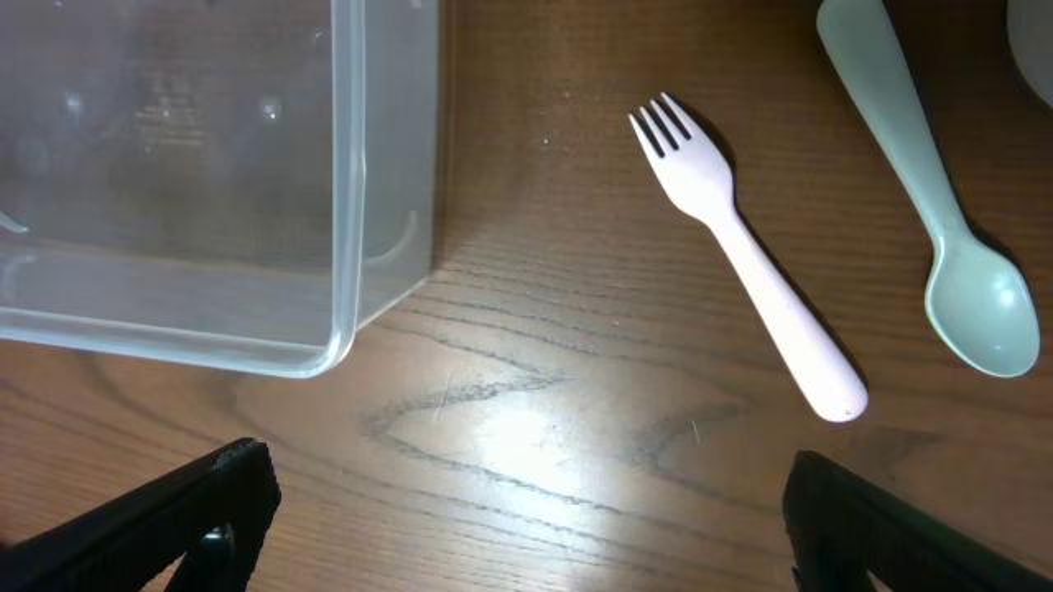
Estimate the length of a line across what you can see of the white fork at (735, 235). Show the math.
True span: about 15.6 cm
Edge pixels: (650, 108), (856, 416)
Apparent span = sqrt((856 - 650)^2 + (416 - 108)^2) = 371 px
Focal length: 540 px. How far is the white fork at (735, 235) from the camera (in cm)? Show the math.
Depth = focal length * true span / apparent span = 540 * 15.6 / 371 = 22.7 cm
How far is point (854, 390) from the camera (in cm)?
22.3
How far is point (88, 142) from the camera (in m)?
0.288
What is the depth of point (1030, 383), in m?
0.212
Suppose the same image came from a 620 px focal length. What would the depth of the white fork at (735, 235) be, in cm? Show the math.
Depth = focal length * true span / apparent span = 620 * 15.6 / 371 = 26.1 cm
